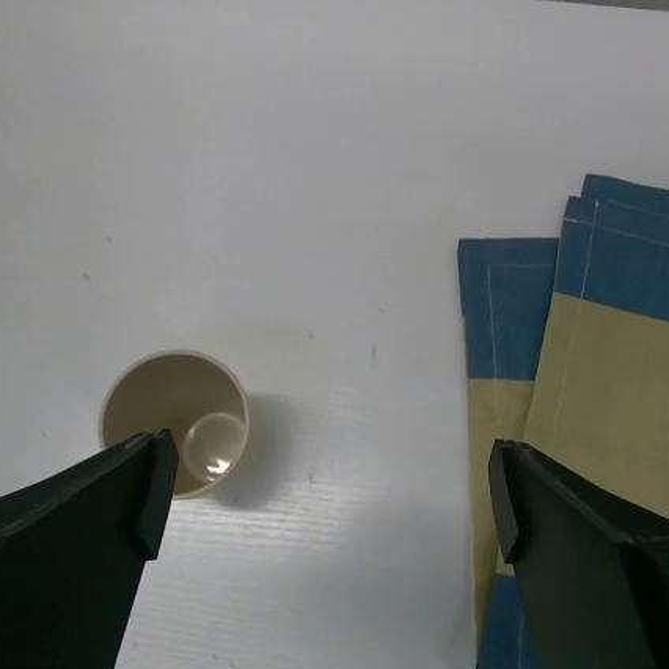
To line up with the beige cup at column 181, row 391, the gripper must shift left.
In the gripper's forward direction, the gap from the tips to the beige cup at column 181, row 391 measures fifteen centimetres.
